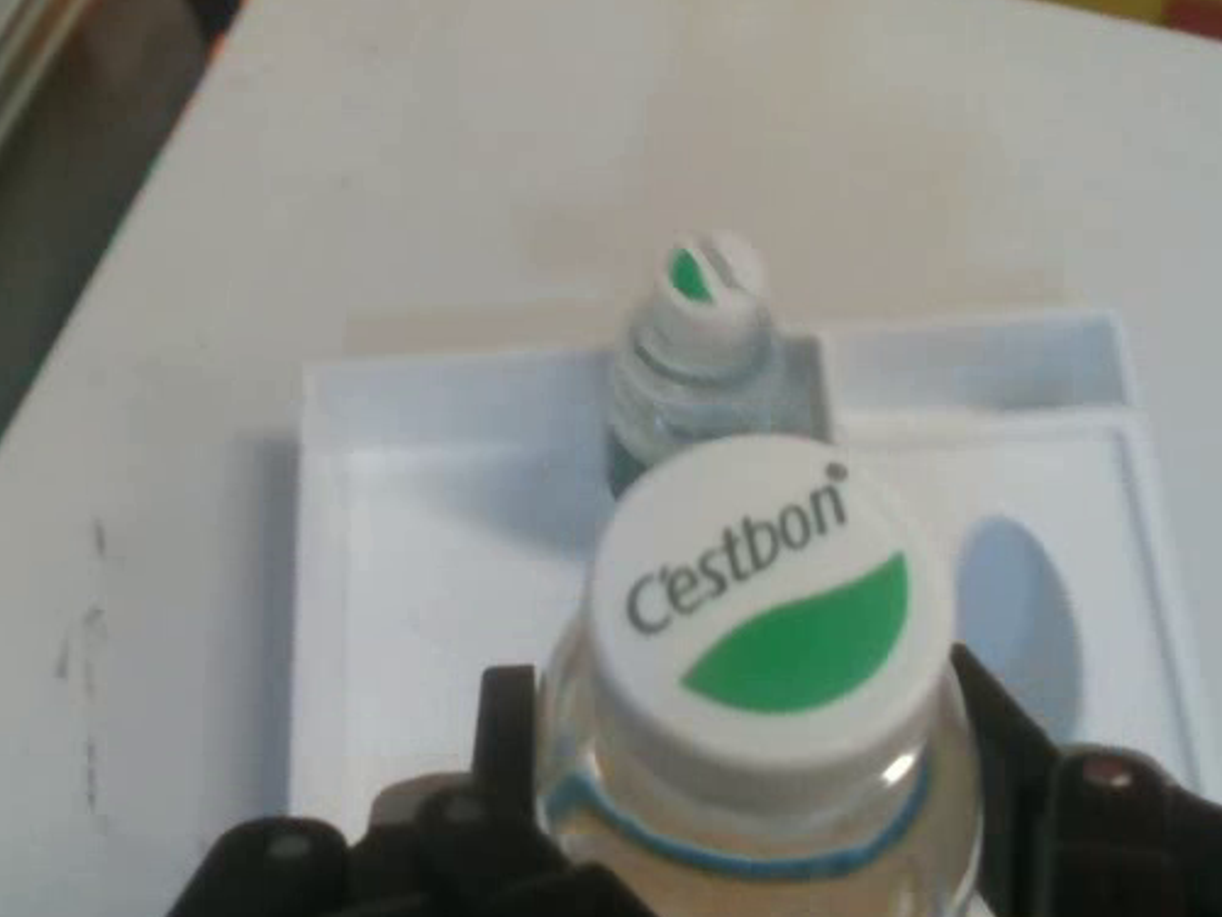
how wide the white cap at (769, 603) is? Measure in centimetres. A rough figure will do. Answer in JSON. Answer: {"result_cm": 3}
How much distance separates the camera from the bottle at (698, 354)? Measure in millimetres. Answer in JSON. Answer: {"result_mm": 474}
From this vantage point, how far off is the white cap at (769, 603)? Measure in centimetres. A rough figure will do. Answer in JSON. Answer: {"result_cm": 14}
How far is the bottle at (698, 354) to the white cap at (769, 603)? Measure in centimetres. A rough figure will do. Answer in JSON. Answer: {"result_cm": 34}
